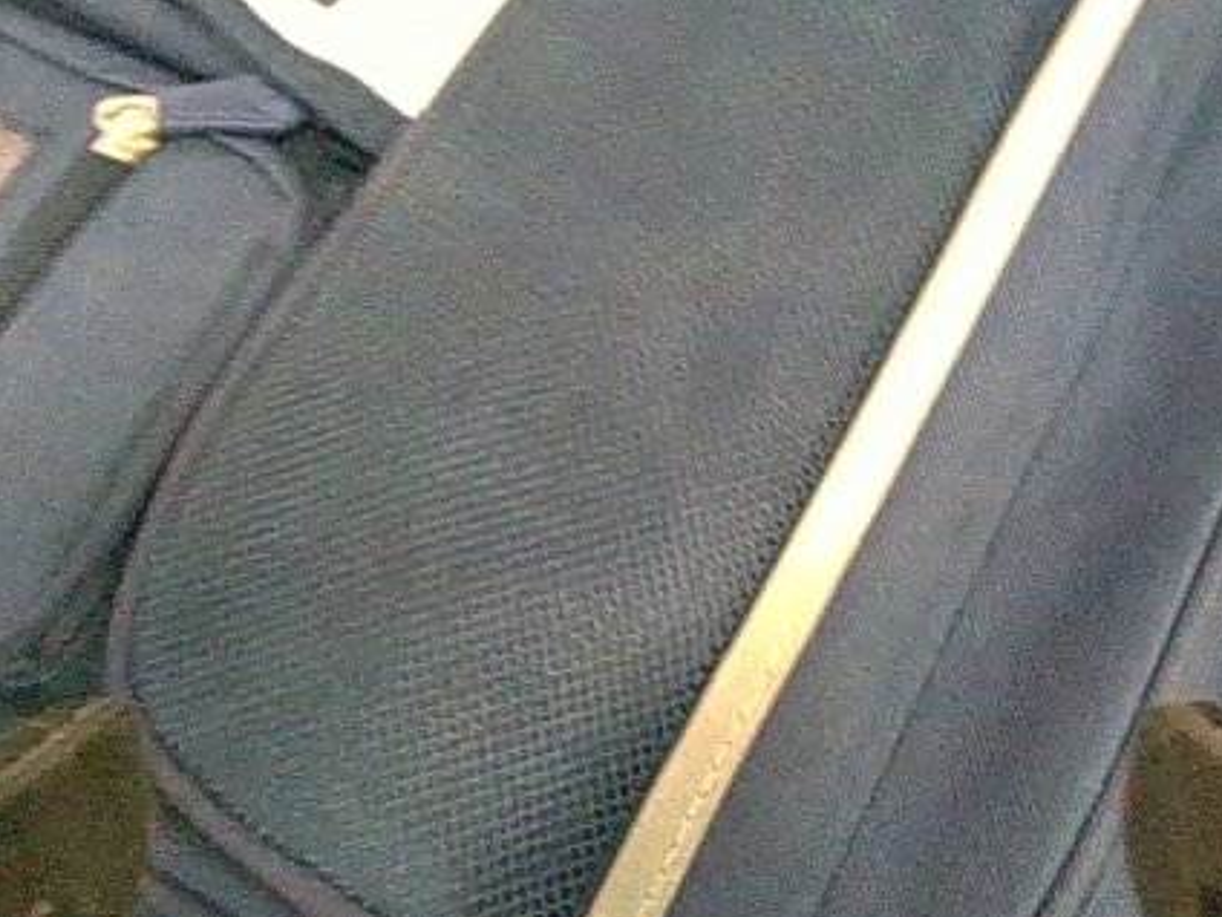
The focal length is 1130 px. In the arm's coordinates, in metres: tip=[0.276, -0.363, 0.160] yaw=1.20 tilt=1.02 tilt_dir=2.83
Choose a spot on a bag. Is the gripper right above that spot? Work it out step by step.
Bag: pixel (583, 390)
Going straight down, the gripper lands at: (681, 905)
Error right in the image ≈ -0.014 m
Error up in the image ≈ 0.075 m
Image right, in the arm's axes = (cos(yaw), sin(yaw)) = (cos(1.20), sin(1.20)) = (0.362, 0.932)
Image up, in the arm's axes = (-sin(yaw), cos(yaw)) = (-0.932, 0.362)
Move = error right * image right + error up * image up = -0.014 * (0.362, 0.932) + 0.075 * (-0.932, 0.362) = (-0.075, 0.014) m
Goal = tip + move = (0.276, -0.363) + (-0.075, 0.014) = (0.201, -0.349) m
Distance to move = sqrt((-0.075)^2 + 0.014^2) = 0.076 m
Lined up (within 0.02 m)? 0.076 >= 0.02, so no
